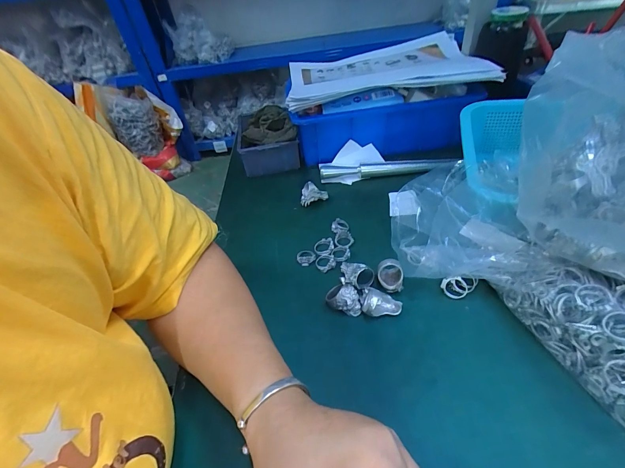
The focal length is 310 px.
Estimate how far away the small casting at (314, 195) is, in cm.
43.6
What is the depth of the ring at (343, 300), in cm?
30.3
